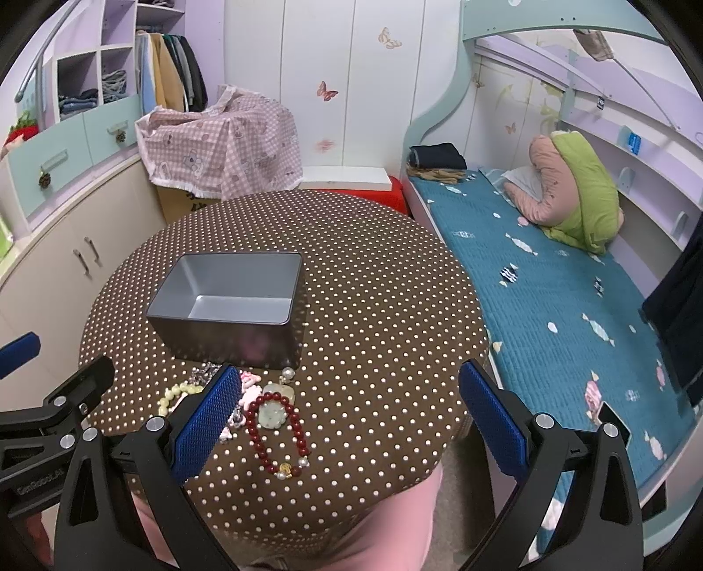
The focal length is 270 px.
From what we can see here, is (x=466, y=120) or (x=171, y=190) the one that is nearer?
(x=171, y=190)

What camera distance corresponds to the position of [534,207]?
1.11 m

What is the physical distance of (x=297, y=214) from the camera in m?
0.47

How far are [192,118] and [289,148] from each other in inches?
22.64

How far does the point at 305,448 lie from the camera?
0.19 meters

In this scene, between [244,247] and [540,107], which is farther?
[540,107]

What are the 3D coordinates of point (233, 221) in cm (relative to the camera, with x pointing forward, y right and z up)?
(45.3, -20.6, 13.0)

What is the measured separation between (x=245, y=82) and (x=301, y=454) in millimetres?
1807

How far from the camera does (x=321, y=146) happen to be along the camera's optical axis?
1.55 m

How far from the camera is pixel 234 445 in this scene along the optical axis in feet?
0.62

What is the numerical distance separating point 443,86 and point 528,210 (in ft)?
3.00

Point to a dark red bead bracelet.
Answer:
(277, 433)

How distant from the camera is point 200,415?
0.239 ft

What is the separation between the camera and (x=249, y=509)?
150 mm

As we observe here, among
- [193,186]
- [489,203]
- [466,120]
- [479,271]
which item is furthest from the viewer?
[466,120]

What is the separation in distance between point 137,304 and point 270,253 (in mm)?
223

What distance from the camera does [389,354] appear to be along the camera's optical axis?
265mm

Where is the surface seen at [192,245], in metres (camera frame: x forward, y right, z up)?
(0.398, -0.258, 0.079)
